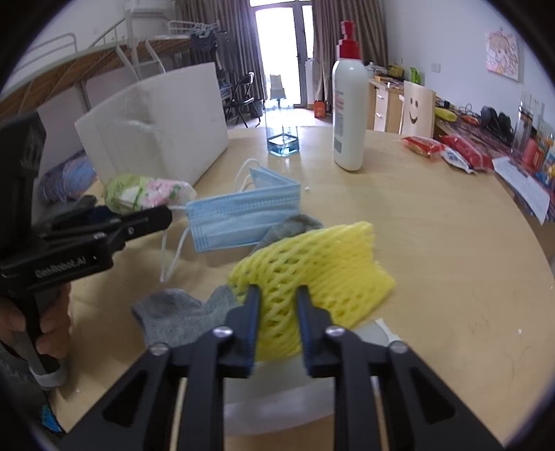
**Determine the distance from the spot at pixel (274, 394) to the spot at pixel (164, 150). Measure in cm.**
24.8 cm

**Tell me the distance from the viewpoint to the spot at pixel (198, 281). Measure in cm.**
16.7 cm

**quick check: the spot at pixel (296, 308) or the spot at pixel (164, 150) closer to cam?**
The spot at pixel (296, 308)

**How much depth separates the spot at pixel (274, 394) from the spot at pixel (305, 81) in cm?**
268.0 cm

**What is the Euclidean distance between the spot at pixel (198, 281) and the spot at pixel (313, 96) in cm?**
364.5 cm

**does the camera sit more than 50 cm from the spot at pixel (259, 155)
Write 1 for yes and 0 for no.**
0

